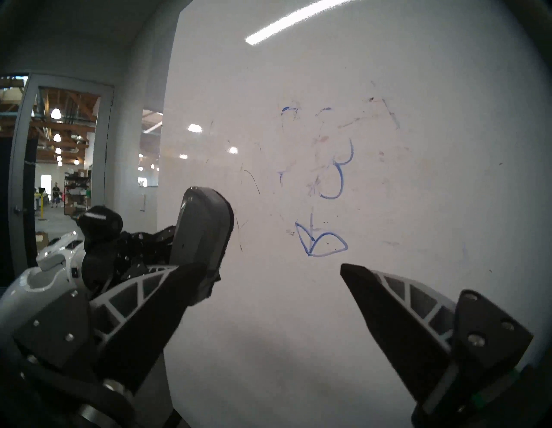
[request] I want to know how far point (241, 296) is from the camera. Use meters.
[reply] Roughly 0.396 meters
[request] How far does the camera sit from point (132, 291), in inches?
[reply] Roughly 2.8 inches
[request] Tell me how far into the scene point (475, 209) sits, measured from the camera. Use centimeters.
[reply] Roughly 17.6 centimeters
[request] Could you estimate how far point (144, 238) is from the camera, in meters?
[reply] Roughly 0.227 meters
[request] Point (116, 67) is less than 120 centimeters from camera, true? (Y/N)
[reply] N
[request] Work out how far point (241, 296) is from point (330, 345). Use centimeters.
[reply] Roughly 18.8 centimeters
